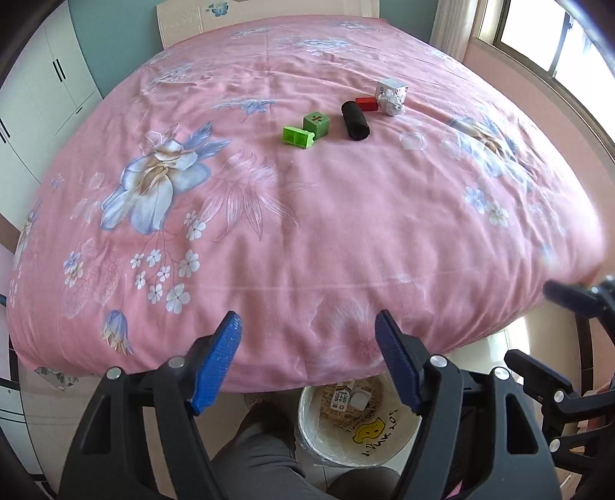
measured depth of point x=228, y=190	26.5 centimeters
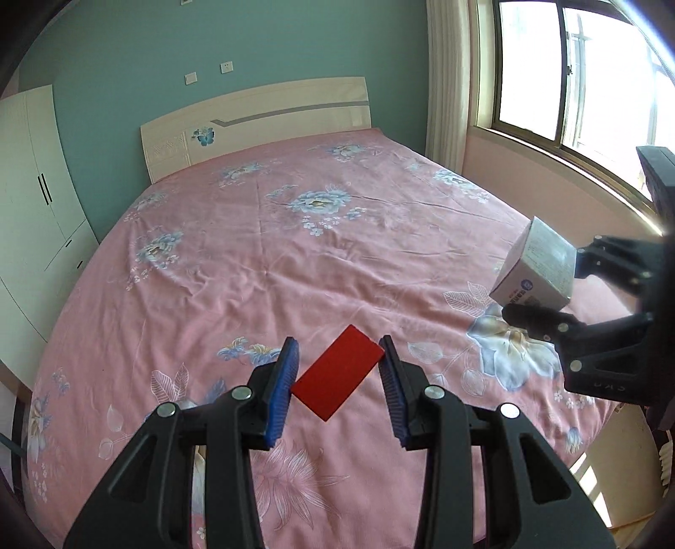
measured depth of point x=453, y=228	68.5 centimeters
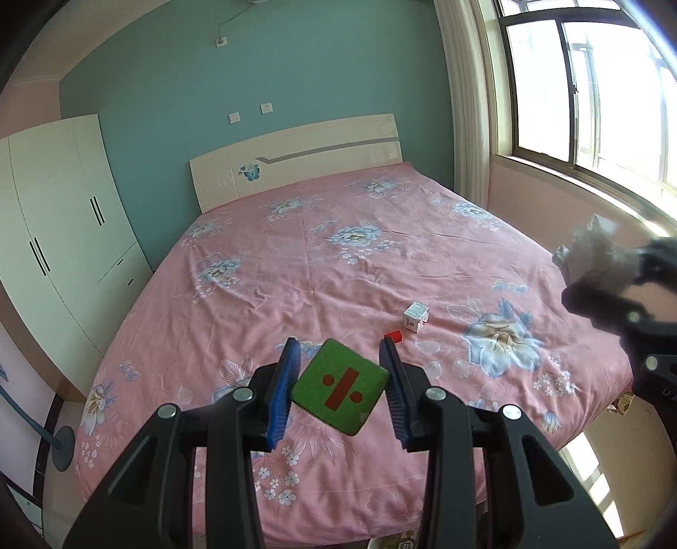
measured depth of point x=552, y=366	41.2 centimeters
